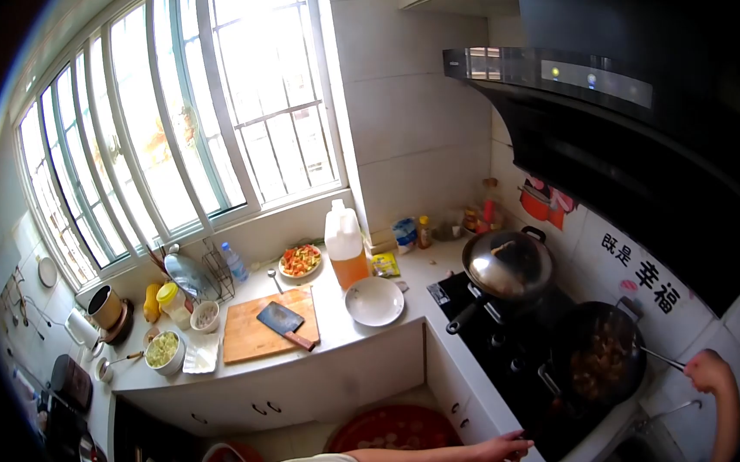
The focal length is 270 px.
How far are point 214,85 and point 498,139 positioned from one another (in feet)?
3.90

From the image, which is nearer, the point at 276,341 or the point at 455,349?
the point at 455,349

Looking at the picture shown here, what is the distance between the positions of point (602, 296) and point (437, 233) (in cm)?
72.6

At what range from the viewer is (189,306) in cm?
92.8

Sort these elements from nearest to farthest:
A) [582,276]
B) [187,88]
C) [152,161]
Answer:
[582,276] < [187,88] < [152,161]

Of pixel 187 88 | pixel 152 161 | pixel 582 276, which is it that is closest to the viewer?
pixel 582 276

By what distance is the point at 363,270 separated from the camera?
39.66 inches

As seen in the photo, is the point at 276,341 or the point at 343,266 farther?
the point at 343,266

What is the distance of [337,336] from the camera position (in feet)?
2.68

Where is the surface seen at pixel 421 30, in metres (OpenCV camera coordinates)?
(0.160, -0.699, 0.718)

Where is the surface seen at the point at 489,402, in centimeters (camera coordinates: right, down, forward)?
(31.3, 46.7, 55.8)

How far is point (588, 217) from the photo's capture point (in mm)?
659

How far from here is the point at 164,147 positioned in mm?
849

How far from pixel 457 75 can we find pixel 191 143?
1.05 meters

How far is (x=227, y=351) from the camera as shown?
2.637ft

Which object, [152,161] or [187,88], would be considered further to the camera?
[152,161]

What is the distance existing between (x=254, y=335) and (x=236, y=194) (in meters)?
0.65

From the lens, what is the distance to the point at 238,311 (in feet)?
3.19

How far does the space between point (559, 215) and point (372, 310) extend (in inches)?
29.65

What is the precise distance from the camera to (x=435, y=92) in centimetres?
85.6

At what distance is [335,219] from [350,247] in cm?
10.8

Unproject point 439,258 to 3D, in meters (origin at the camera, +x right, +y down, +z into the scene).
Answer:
(0.281, 0.111, 1.047)

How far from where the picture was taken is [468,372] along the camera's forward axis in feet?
2.18
